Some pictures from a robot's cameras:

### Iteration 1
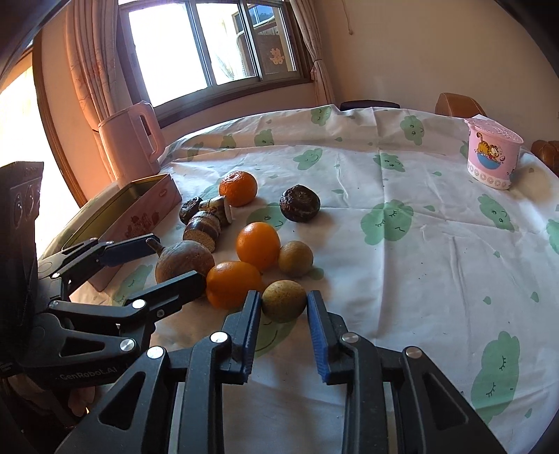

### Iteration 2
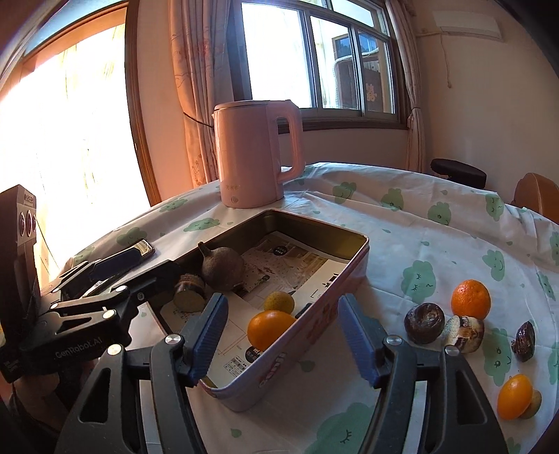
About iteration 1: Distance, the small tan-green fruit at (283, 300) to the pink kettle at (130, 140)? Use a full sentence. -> The distance of the small tan-green fruit at (283, 300) from the pink kettle at (130, 140) is about 55.4 centimeters.

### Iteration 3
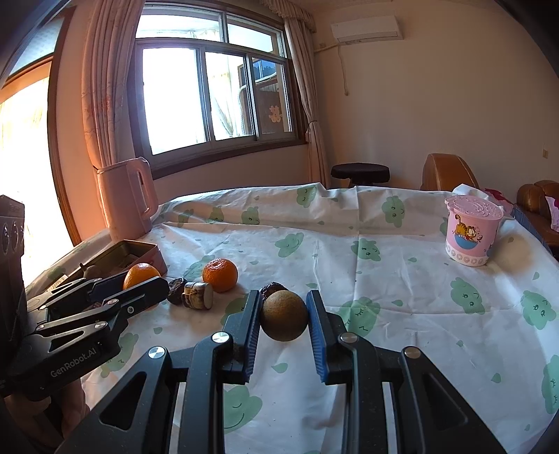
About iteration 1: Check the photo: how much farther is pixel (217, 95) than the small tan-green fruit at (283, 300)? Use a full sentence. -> The camera's distance to pixel (217, 95) is greater than its distance to the small tan-green fruit at (283, 300) by 112.1 centimeters.
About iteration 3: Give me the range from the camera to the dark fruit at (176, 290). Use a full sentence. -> The estimated depth of the dark fruit at (176, 290) from the camera is 23.9 centimeters.
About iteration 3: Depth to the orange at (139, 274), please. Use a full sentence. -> Relative to the camera, the orange at (139, 274) sits at a depth of 13.8 centimeters.
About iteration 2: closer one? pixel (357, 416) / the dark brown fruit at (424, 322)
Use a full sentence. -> Of pixel (357, 416) and the dark brown fruit at (424, 322), nearest the camera position is pixel (357, 416).
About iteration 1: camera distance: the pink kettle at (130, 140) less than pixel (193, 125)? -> Yes
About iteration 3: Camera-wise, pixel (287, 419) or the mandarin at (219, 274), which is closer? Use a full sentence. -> Pixel (287, 419) and the mandarin at (219, 274) differ in depth, and the closer of them is pixel (287, 419).
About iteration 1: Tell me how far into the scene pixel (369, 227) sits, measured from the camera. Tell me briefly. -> The camera sees pixel (369, 227) at a depth of 17.8 centimeters.
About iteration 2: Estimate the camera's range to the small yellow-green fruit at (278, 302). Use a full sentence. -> The estimated depth of the small yellow-green fruit at (278, 302) from the camera is 17.9 centimeters.
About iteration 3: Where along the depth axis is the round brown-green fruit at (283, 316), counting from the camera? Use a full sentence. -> Along the camera's viewing axis, the round brown-green fruit at (283, 316) is 10.1 centimeters out.
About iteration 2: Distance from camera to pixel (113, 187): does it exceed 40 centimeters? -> Yes
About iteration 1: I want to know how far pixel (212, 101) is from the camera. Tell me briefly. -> Pixel (212, 101) lies at roughly 119.9 centimeters from the camera.
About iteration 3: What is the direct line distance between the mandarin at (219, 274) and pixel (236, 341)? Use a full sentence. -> The mandarin at (219, 274) and pixel (236, 341) sit about 18.5 centimeters from each other.
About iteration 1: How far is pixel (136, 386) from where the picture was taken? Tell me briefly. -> The range from the camera to pixel (136, 386) is 4.6 centimeters.
